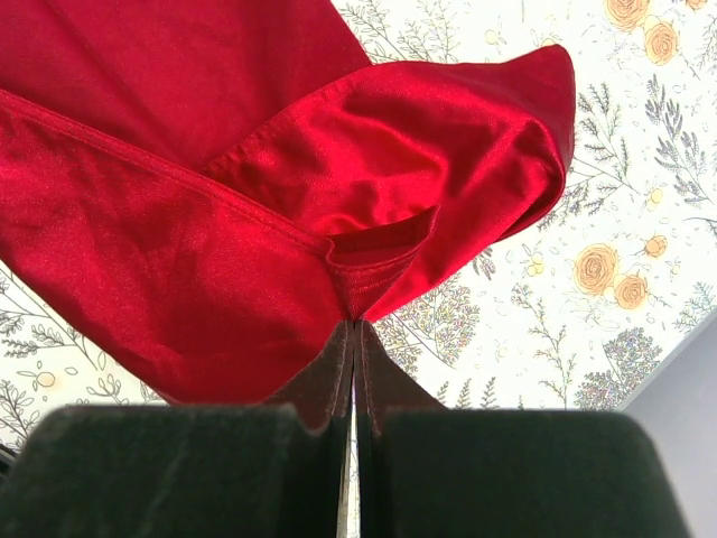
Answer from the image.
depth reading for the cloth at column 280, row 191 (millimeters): 238
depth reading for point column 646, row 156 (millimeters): 315
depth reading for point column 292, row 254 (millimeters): 232
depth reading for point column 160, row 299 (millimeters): 235
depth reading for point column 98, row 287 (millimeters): 230
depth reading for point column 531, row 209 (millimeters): 265
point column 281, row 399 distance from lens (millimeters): 82
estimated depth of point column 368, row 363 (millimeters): 102
